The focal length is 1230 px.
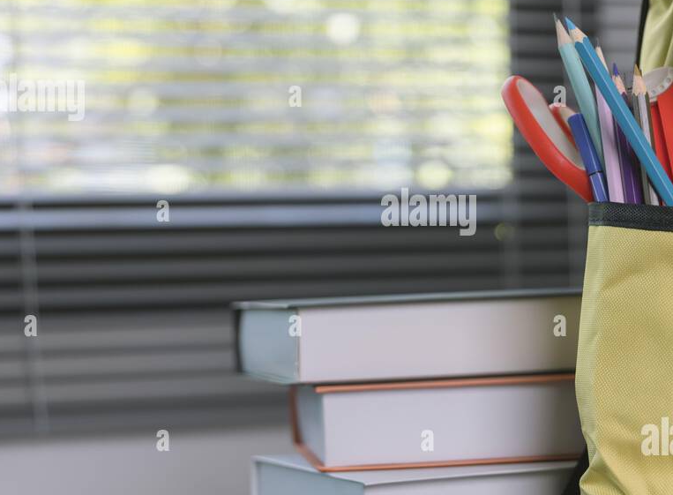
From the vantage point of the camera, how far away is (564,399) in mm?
748

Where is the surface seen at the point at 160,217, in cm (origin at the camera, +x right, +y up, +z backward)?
(-17, 3, -120)

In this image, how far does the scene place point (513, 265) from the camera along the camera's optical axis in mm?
1290

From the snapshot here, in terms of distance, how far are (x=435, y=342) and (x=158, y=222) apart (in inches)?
20.7

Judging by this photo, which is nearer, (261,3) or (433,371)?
(433,371)

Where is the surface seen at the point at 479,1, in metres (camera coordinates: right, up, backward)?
(0.15, 0.26, -1.27)

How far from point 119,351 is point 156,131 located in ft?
0.69

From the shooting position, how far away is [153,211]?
1194mm

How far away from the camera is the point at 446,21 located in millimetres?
1261

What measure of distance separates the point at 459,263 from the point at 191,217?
0.92ft

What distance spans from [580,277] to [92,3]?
0.56m

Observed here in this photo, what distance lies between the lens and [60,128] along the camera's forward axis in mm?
1165

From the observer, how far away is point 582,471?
27.7 inches

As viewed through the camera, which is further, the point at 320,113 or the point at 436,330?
the point at 320,113

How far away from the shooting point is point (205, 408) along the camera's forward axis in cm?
118

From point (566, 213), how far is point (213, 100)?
393 millimetres

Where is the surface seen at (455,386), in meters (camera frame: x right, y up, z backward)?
(0.07, -0.08, -0.73)

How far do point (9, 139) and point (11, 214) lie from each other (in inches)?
2.7

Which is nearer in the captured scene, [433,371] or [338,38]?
[433,371]

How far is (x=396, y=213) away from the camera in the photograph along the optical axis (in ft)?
4.08

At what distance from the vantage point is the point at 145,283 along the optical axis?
1194 mm
